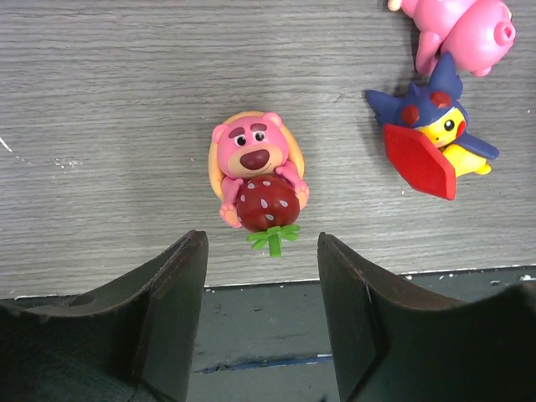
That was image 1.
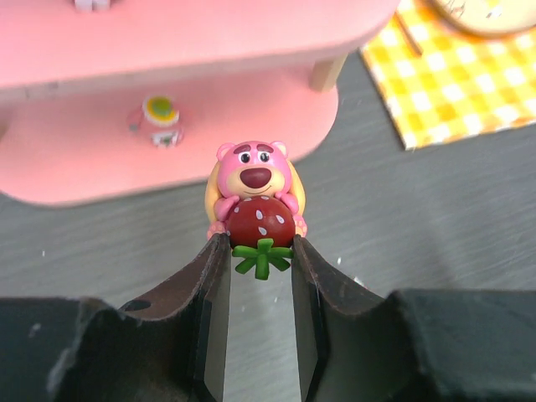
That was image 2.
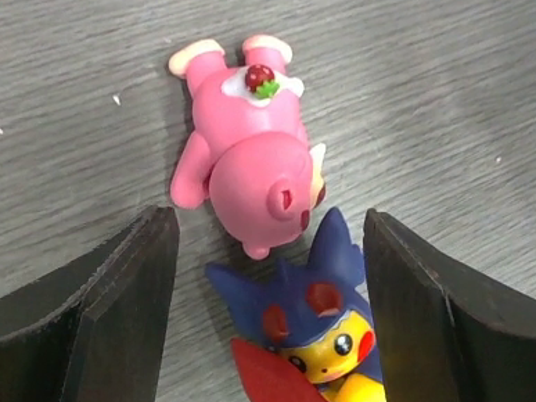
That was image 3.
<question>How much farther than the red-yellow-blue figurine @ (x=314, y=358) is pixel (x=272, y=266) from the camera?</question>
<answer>About 2.9 centimetres.</answer>
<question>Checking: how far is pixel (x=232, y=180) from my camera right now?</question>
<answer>Roughly 15.1 centimetres from the viewpoint.</answer>
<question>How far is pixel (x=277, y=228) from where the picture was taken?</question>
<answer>It's 15.1 centimetres away.</answer>
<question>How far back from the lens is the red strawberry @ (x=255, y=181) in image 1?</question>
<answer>About 15.6 centimetres.</answer>
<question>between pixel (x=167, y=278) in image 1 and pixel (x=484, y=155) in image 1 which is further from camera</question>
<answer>Pixel (x=484, y=155) in image 1 lies farther out.</answer>
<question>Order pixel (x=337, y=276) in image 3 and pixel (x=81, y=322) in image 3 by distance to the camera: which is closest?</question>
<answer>That's pixel (x=81, y=322) in image 3.</answer>
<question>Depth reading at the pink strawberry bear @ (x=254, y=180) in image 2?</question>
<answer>The depth is 14.5 centimetres.</answer>
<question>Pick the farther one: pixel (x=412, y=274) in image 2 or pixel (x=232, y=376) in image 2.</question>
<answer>I'd go with pixel (x=412, y=274) in image 2.</answer>
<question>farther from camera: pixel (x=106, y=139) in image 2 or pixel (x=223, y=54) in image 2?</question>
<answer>Pixel (x=106, y=139) in image 2 is further.</answer>
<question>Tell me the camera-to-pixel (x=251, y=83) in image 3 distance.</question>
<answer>I'd estimate 14.8 centimetres.</answer>
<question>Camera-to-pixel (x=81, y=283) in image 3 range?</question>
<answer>It's 9.5 centimetres away.</answer>
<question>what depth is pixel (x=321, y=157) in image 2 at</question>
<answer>It's 39.2 centimetres away.</answer>
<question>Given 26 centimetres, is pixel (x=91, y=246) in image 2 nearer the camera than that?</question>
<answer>no</answer>
